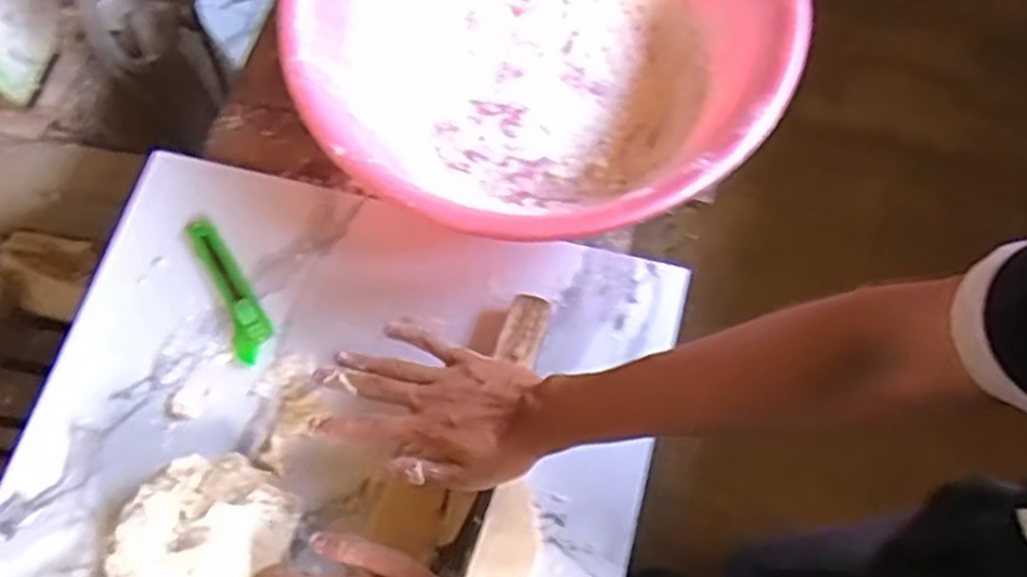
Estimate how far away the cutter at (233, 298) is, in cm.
68.6
